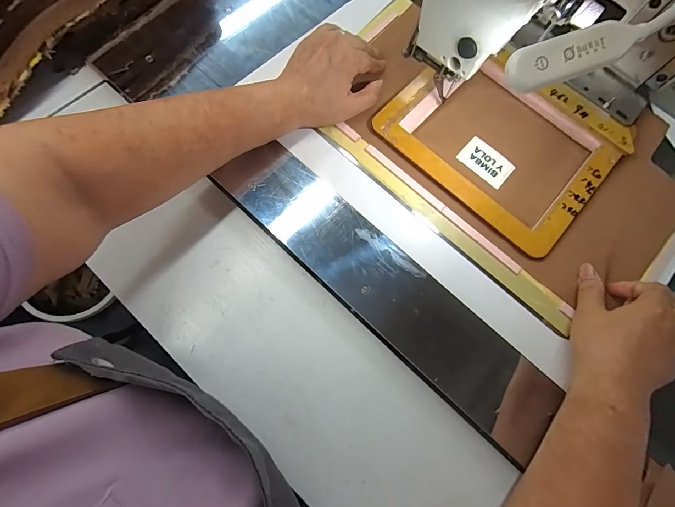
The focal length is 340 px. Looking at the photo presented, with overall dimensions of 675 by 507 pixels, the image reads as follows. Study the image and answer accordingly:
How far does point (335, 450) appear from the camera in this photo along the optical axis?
0.32 meters

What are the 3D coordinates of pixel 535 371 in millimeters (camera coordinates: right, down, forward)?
(208, 124, 362)

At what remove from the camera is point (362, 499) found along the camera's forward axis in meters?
0.31

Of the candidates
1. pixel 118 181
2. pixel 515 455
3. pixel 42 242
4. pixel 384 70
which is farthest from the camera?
pixel 384 70

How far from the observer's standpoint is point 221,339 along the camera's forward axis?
1.112 ft

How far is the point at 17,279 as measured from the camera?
0.22m

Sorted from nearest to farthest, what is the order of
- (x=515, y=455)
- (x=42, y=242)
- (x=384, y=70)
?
(x=42, y=242) < (x=515, y=455) < (x=384, y=70)

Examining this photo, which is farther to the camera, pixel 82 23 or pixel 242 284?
pixel 82 23

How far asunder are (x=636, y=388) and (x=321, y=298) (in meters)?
0.28

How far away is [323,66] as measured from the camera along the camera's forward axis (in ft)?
1.17

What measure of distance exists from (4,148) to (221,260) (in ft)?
0.60

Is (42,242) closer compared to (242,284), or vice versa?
(42,242)

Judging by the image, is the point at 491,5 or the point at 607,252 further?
the point at 607,252

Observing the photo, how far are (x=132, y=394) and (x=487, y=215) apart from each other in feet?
1.16

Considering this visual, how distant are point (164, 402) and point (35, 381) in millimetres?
70

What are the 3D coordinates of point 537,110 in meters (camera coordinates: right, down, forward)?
(0.240, -0.170, 0.411)

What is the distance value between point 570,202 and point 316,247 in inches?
11.05

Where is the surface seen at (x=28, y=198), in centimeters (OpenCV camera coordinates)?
(-20.1, -3.6, 22.4)

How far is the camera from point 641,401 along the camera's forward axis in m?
0.27

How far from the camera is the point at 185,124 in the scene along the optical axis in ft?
0.96

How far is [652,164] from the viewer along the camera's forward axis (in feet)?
1.32

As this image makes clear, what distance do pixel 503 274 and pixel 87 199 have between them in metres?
0.38

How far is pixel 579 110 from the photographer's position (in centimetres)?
40.2
